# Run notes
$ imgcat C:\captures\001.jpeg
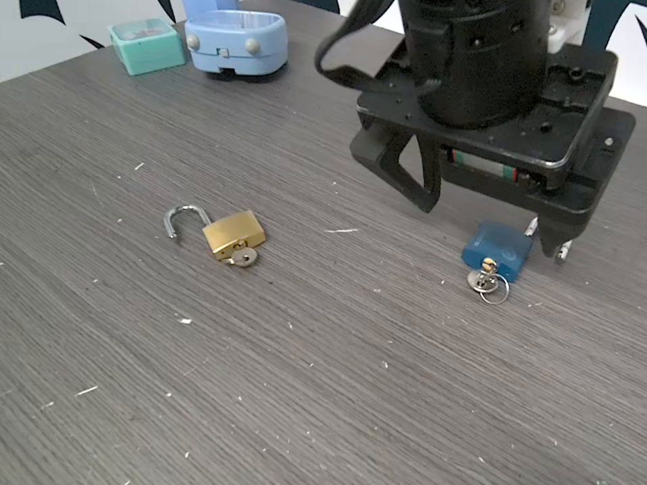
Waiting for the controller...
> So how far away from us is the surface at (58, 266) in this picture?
Estimated at 33.1 cm.
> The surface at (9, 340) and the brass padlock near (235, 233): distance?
Estimated: 13.6 cm.
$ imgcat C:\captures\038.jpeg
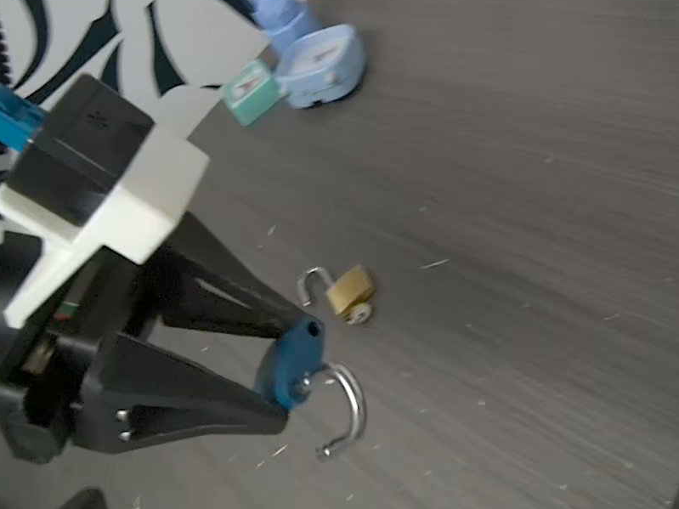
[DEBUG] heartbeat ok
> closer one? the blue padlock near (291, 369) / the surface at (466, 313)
The nearer one is the blue padlock near (291, 369).
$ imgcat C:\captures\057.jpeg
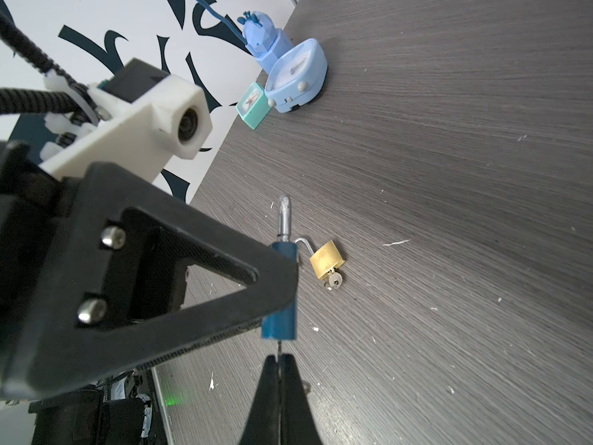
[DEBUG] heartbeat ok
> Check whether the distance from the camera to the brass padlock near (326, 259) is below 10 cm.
no
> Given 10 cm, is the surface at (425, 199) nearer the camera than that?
no
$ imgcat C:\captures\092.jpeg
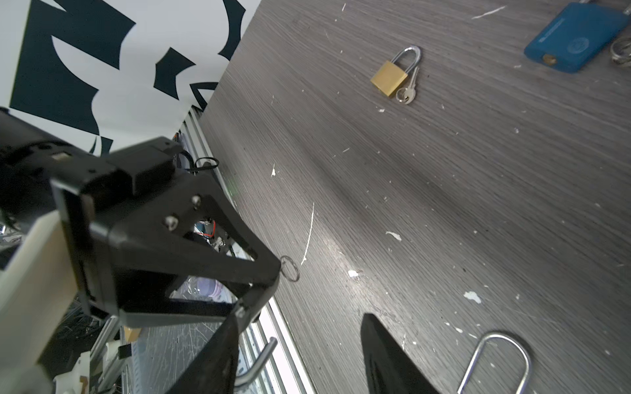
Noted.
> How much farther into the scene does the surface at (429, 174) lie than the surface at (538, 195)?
The surface at (429, 174) sits 4.9 cm further back.
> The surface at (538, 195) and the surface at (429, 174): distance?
Somewhere around 7.6 cm.
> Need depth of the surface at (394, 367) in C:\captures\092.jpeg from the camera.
Maybe 6.3 cm.
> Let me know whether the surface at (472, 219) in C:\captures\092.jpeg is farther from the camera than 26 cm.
no
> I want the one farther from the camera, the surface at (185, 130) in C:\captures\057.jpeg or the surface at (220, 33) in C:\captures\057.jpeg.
I'd go with the surface at (220, 33) in C:\captures\057.jpeg.
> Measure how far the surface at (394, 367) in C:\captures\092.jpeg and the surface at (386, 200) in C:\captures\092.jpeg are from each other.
It's about 19.0 cm.
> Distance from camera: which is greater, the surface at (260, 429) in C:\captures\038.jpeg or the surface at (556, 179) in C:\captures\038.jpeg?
The surface at (556, 179) in C:\captures\038.jpeg is more distant.
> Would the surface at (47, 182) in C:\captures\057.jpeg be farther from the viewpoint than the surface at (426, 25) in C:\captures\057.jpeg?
no
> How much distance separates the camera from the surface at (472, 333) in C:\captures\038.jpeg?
41.0 cm.
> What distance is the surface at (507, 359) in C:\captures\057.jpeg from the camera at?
It's 17.7 cm away.
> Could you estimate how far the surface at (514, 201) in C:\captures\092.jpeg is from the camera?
Its depth is about 17.4 cm.
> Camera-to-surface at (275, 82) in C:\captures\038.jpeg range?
Around 67.7 cm.
